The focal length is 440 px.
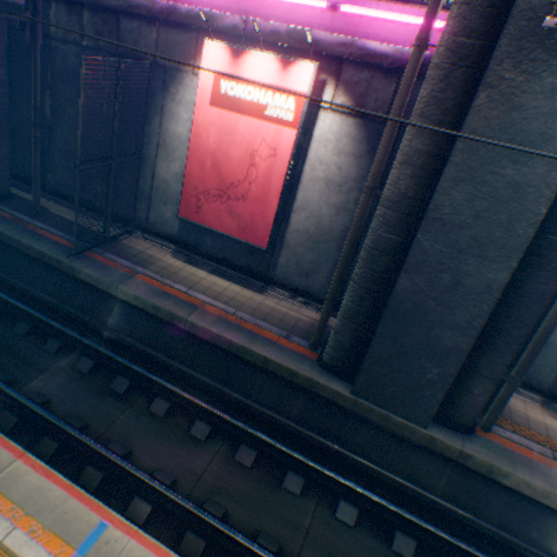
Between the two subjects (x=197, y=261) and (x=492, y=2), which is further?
(x=197, y=261)

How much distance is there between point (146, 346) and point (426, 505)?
21.7ft

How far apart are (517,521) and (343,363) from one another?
13.1ft

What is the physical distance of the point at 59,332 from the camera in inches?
391

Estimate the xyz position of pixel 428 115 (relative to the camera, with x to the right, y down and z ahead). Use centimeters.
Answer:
(233, -263, 733)

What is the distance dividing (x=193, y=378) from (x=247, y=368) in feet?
4.30

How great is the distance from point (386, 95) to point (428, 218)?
3.48 m

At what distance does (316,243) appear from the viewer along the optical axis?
11.3 m

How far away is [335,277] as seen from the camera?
9421 millimetres

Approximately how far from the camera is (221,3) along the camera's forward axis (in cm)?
1019

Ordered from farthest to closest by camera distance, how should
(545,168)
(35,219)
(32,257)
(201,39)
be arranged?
(35,219) → (32,257) → (201,39) → (545,168)

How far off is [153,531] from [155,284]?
5.62 metres

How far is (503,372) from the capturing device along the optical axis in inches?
355

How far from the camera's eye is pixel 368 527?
26.9 ft

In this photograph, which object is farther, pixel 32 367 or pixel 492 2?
pixel 32 367

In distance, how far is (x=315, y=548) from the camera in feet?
24.8

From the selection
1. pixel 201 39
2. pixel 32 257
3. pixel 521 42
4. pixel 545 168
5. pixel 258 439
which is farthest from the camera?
pixel 32 257

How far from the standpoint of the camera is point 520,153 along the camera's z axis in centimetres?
678

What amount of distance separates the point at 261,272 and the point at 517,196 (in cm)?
660

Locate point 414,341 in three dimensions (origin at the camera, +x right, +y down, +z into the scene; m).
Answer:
(2.37, 1.11, 8.40)

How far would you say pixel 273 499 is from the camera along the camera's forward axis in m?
8.08

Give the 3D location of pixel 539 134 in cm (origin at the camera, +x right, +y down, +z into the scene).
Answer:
(359, -203, 662)
